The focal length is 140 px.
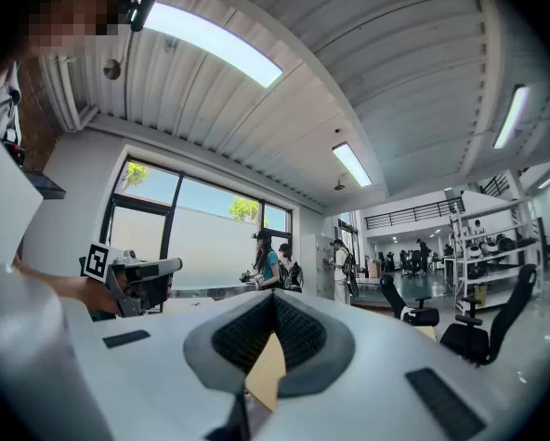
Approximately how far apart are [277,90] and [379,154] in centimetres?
193.1

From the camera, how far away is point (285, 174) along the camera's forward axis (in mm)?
2750

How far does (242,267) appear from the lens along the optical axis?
8.696ft

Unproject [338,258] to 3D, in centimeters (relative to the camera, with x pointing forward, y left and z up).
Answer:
(270.4, -130.6, -77.1)

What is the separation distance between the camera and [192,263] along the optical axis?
6.772ft

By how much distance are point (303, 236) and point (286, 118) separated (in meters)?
2.421

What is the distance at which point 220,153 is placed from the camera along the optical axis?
216.2 centimetres

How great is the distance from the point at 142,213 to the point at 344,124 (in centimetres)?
309.8

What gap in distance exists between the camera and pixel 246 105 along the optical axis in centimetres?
136.9

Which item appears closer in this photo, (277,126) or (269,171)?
(277,126)

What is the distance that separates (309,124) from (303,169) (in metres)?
1.008

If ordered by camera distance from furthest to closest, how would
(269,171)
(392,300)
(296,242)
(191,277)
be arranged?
(296,242) > (269,171) > (191,277) > (392,300)

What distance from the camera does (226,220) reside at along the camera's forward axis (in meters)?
2.586

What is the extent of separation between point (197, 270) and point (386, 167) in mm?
3913

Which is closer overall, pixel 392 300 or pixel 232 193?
pixel 392 300

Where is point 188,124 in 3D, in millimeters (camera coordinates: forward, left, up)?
(1538, 1187, 1325)

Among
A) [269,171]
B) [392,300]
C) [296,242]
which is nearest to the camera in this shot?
[392,300]

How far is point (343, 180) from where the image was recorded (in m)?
2.838

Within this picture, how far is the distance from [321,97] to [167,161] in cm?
225.9

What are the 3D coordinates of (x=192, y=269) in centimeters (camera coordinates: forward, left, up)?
(204.7, 134.3, -79.6)

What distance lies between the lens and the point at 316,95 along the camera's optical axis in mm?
1214

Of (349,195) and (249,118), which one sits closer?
(249,118)

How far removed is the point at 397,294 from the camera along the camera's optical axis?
1559 mm
